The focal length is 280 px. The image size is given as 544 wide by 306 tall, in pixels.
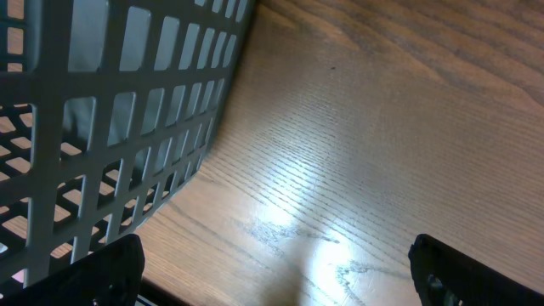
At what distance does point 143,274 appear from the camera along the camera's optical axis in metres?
0.39

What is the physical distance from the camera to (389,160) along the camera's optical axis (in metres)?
0.26

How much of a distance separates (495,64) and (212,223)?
319mm

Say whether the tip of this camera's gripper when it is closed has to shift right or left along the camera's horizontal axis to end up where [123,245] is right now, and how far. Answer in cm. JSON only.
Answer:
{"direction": "left", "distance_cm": 4.7}

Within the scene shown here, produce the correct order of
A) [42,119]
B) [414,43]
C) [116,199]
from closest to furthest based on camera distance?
1. [42,119]
2. [116,199]
3. [414,43]

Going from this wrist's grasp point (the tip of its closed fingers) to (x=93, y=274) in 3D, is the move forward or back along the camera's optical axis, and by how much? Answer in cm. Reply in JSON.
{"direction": "back", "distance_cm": 2.0}

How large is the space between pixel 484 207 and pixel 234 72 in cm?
26.6

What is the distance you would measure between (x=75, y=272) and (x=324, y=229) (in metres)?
0.26

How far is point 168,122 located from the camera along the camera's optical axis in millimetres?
176

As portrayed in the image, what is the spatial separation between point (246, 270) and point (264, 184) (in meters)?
0.12

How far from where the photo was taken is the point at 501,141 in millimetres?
229

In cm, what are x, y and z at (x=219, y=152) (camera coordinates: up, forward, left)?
(0.1, 30.9, 6.0)

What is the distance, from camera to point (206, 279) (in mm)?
363

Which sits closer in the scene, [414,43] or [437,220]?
[414,43]

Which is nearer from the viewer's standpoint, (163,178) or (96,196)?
(96,196)

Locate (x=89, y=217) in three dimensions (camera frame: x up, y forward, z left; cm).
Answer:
(-3.1, 13.3, 9.0)

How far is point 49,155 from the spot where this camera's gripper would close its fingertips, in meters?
0.09

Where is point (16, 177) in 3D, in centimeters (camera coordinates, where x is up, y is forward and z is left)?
(-0.8, 8.9, 8.4)

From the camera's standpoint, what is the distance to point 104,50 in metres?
0.10

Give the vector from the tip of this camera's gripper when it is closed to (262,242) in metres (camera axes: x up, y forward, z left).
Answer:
(-0.071, 0.229, 0.013)

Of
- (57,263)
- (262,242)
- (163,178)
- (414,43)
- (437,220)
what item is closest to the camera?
(57,263)

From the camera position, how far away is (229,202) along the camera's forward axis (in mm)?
322

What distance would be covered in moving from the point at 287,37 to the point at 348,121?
0.316 feet

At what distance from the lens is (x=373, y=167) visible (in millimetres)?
265

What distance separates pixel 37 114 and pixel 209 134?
0.591ft

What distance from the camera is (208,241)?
1.136 ft

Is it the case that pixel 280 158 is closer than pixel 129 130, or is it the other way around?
pixel 129 130
